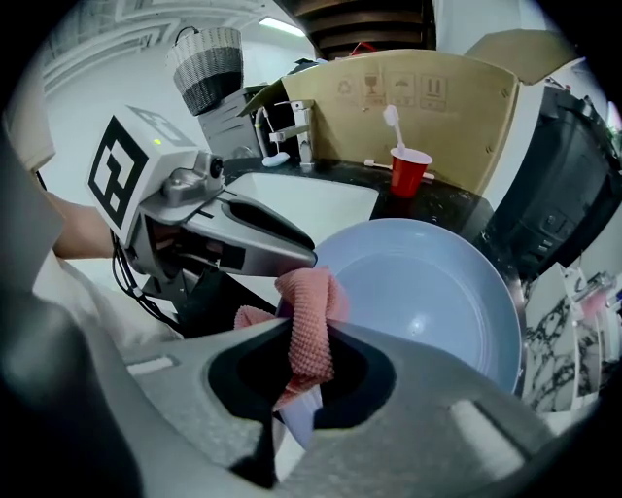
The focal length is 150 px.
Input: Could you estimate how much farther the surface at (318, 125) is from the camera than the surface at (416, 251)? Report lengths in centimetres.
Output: Estimated 17.4 cm.
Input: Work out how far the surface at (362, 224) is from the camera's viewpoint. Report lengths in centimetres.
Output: Its depth is about 16.4 cm.
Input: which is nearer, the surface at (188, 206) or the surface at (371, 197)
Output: The closer one is the surface at (188, 206).
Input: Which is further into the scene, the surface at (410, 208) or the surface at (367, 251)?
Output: The surface at (410, 208) is further away.
